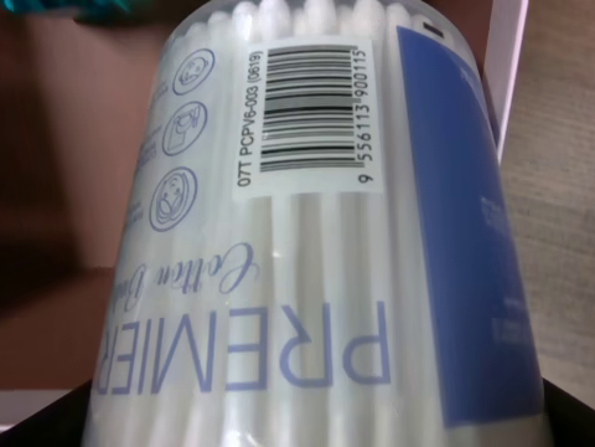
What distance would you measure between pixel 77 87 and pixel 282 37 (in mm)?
133

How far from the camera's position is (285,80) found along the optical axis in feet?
0.22

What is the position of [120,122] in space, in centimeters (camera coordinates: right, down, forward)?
(-7.4, -4.2, 17.4)

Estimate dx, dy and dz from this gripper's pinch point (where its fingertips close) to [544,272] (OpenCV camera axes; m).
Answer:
(0.122, -0.009, 0.105)

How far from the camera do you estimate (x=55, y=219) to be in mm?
190

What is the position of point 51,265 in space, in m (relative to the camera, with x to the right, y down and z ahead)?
(-0.115, 0.020, 0.197)

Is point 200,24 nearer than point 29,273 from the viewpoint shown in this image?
Yes

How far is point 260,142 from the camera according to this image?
0.211ft

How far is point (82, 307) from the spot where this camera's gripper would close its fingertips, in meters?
0.13

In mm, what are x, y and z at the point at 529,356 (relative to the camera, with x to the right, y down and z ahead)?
(38, 22, 63)

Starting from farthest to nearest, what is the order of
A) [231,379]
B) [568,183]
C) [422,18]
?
[568,183]
[422,18]
[231,379]

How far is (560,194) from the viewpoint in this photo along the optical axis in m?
0.18

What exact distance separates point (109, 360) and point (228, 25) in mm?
61

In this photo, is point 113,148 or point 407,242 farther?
point 113,148

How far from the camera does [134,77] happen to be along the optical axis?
16.7cm

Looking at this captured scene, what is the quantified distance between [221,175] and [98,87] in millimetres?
134

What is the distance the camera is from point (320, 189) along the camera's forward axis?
6.0 cm

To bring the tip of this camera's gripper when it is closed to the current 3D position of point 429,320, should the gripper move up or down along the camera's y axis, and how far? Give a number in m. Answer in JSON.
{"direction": "up", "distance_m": 0.021}

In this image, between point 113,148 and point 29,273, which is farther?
point 29,273

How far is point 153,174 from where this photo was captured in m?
0.07

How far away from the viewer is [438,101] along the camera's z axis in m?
0.07

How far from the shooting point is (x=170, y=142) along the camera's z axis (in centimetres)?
7.3

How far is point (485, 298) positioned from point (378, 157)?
27 millimetres

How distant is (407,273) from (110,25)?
160 mm

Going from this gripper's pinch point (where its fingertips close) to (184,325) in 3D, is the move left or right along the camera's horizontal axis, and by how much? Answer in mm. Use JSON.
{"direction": "left", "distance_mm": 23}

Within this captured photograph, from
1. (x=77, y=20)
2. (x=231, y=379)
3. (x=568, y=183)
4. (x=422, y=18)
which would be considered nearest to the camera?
(x=231, y=379)

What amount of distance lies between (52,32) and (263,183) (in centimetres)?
15.0
